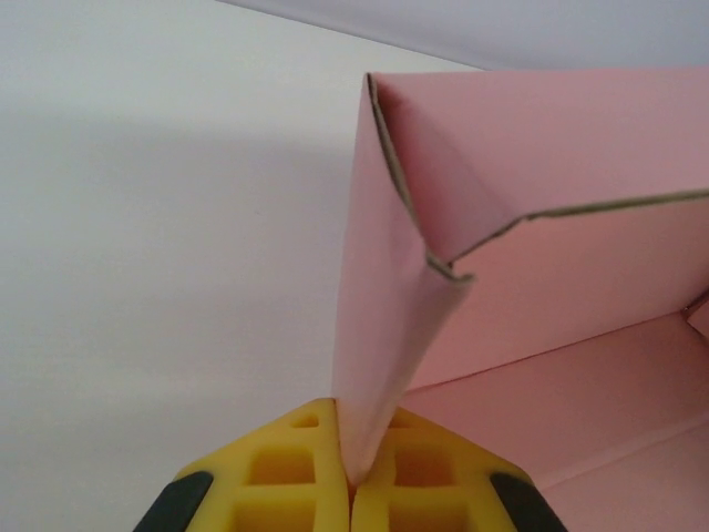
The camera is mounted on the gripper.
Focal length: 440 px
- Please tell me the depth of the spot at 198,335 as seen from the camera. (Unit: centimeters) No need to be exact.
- about 22 cm
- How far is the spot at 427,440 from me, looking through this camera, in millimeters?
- about 73 mm
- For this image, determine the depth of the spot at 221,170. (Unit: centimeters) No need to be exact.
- about 28 cm
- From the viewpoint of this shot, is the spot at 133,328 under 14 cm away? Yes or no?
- no
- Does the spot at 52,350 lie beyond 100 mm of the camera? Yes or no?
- yes
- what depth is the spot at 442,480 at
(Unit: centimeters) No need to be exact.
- about 7 cm
